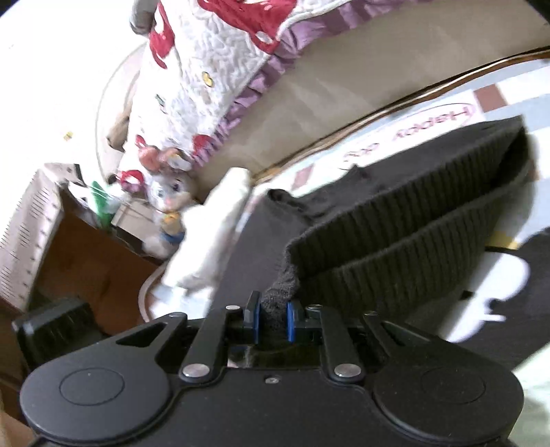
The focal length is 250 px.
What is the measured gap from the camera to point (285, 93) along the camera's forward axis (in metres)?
0.513

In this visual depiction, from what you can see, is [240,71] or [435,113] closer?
[435,113]

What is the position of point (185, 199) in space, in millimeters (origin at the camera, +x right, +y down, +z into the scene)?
(-344, -167, 1003)

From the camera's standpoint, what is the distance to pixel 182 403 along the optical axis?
0.046 m

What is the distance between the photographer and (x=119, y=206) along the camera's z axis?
1078mm

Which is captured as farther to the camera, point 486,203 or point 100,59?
point 100,59

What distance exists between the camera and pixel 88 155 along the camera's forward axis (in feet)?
3.975

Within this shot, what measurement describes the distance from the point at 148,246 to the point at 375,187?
92.8 centimetres

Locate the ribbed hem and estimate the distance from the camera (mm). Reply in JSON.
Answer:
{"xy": [395, 234], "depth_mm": 157}

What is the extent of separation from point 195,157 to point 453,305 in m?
0.911

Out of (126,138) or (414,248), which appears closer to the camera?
(414,248)

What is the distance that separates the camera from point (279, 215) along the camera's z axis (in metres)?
0.401

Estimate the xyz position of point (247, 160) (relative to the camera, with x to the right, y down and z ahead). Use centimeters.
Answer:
(-7.3, -25.9, 80.4)

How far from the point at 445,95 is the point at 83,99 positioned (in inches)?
73.97

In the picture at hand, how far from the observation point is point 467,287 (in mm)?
154

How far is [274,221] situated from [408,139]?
0.254 meters

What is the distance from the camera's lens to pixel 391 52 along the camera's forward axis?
1.063 ft

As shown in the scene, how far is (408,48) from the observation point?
303 millimetres
